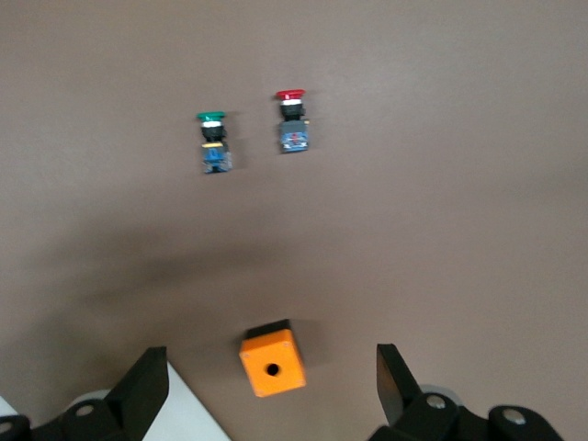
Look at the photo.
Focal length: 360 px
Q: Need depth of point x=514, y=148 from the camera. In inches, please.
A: 19.4
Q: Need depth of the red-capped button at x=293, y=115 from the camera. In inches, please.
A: 18.1
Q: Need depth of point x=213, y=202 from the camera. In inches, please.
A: 20.1
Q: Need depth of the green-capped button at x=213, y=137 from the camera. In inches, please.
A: 18.2
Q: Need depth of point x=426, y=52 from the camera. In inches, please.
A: 18.2
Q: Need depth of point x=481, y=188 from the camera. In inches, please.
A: 20.0
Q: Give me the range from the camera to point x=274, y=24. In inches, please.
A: 17.9
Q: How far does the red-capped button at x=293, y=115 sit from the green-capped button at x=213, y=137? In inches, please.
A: 4.2
